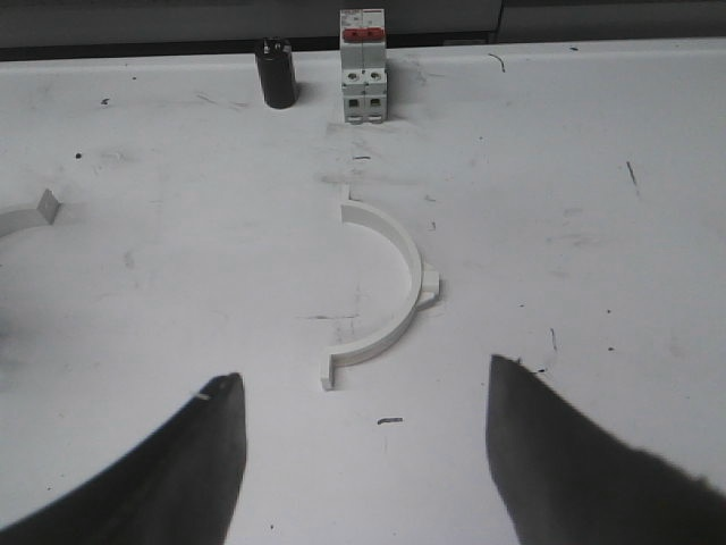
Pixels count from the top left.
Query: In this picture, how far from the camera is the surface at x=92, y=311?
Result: ~386 mm.
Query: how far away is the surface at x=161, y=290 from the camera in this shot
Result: ~394 mm.
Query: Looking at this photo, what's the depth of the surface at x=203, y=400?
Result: ~99 mm.
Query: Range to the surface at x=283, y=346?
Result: ~368 mm.
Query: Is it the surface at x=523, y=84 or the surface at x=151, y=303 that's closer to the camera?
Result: The surface at x=151, y=303.
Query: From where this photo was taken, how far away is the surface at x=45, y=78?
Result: ~521 mm.
